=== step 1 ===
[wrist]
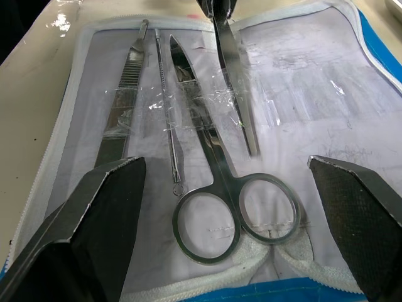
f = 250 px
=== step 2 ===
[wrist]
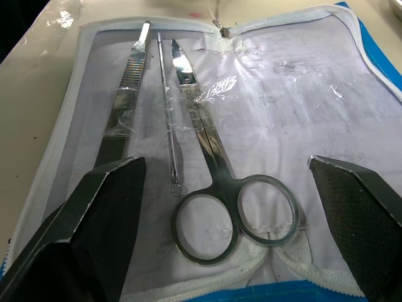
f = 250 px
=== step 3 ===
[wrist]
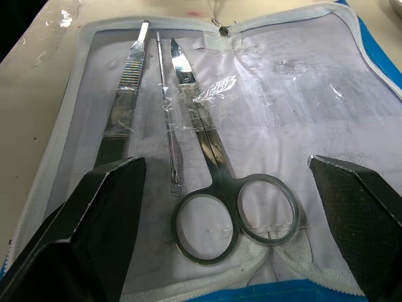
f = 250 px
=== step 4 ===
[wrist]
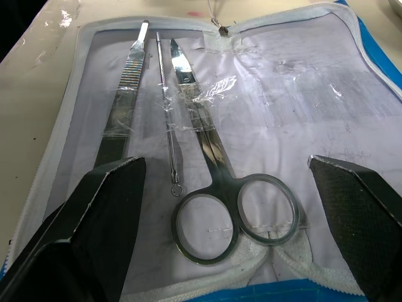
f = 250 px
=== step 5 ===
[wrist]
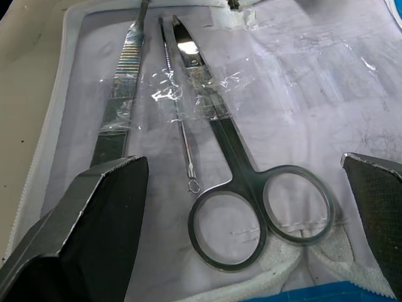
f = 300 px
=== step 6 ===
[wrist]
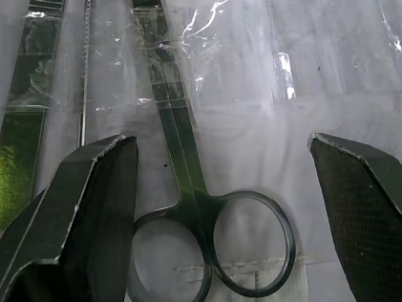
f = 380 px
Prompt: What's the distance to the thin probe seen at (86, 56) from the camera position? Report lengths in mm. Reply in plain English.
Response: The camera is 110 millimeters from the thin probe seen at (86, 56).

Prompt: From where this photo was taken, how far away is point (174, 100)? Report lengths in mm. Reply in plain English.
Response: The depth is 111 millimeters.

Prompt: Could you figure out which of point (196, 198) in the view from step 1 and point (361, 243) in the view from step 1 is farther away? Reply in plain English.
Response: Point (196, 198) in the view from step 1 is the more distant one.

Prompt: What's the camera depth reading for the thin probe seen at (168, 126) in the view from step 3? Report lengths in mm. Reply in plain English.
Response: Approximately 122 millimeters.

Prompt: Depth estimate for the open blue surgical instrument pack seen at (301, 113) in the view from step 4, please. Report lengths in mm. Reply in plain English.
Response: Maybe 126 millimeters.

